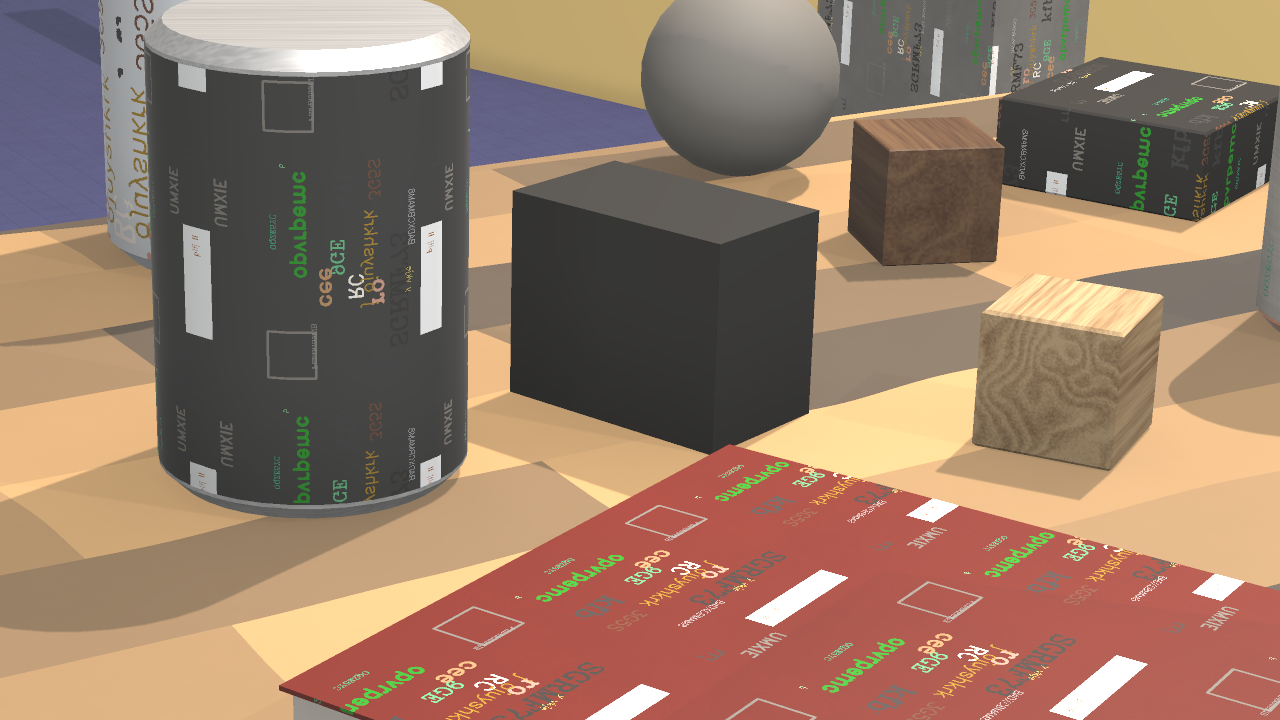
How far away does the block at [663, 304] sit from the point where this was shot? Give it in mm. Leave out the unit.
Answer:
660
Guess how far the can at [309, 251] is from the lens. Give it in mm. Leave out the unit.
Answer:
592
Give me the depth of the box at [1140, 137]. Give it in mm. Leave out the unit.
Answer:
871
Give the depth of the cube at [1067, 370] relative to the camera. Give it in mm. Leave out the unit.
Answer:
656
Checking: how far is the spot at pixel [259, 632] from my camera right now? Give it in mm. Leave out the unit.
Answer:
560
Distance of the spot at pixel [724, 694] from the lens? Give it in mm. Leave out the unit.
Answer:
485
